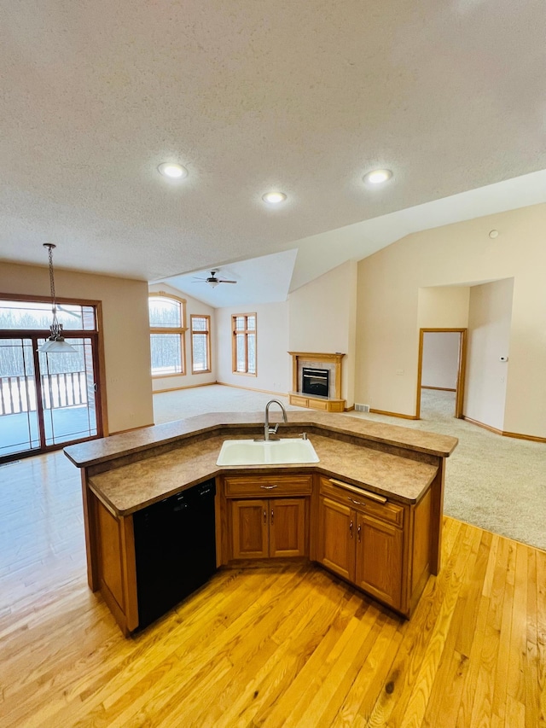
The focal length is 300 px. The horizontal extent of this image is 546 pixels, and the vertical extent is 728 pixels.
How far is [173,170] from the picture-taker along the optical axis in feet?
6.30

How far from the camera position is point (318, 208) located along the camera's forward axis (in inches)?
99.5

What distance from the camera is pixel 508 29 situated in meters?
1.04

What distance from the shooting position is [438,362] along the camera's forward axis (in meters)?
9.91

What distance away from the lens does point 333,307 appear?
7.36 metres

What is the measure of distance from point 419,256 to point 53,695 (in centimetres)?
755

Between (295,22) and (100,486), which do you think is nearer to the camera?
(295,22)

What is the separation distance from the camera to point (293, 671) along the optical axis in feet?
5.41

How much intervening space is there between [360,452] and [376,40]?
235cm

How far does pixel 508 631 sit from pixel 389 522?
1007mm

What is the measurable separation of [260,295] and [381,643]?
27.0 ft

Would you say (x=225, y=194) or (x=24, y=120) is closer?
(x=24, y=120)

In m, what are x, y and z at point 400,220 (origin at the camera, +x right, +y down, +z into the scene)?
(2.48, -2.79, 5.87)

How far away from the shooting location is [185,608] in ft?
6.72

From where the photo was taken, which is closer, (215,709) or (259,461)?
(215,709)

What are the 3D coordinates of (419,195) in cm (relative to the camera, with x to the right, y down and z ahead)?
(110, -127, 227)

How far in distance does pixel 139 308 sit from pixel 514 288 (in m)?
6.77

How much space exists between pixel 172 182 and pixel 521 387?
244 inches

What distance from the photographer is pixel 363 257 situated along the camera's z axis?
7.12 meters

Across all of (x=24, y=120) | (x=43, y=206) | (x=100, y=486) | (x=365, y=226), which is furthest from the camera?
(x=365, y=226)

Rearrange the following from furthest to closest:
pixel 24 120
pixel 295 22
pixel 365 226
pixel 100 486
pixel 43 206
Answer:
1. pixel 365 226
2. pixel 43 206
3. pixel 100 486
4. pixel 24 120
5. pixel 295 22

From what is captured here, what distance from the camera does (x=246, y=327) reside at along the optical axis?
1050 centimetres

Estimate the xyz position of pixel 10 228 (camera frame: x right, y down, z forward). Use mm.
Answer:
(-2563, -1325, 2947)
